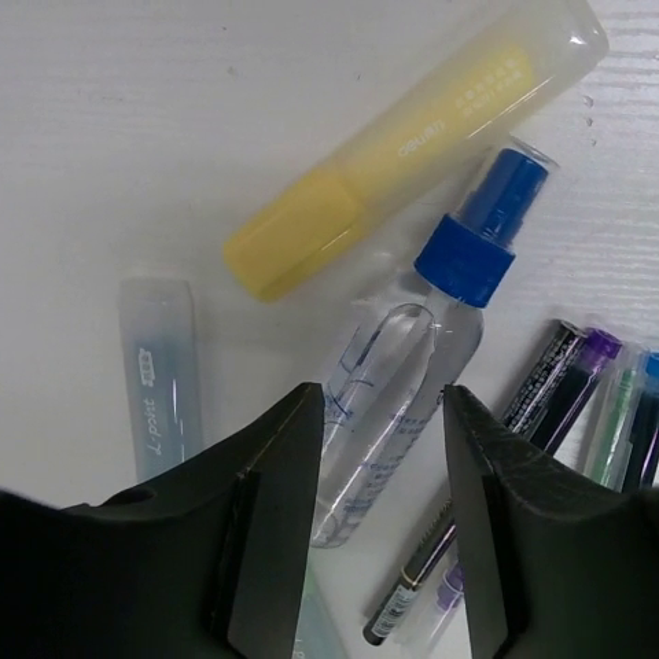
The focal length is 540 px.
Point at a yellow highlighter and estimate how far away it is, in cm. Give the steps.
Pixel: (544, 44)
Edge pixels: (389, 110), (441, 179)
Size in pixels = sqrt((441 - 389)^2 + (179 - 110)^2) = 86 px
Real size ≈ 2.4 cm
Distance from the camera = focal length * real size / size in pixels = 540 * 2.4 / 86 = 15.1 cm
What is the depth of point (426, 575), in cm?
19.0
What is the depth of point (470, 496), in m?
0.089
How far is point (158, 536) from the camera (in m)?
0.049
